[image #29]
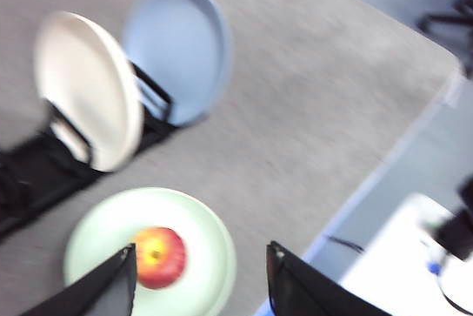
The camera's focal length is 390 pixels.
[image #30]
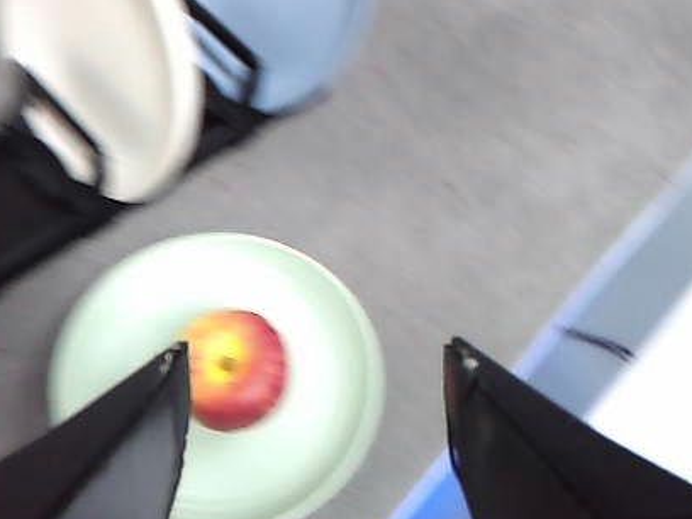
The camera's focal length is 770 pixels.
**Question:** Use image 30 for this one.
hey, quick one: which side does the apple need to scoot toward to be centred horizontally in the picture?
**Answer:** right

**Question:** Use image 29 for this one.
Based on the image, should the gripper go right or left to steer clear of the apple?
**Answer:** right

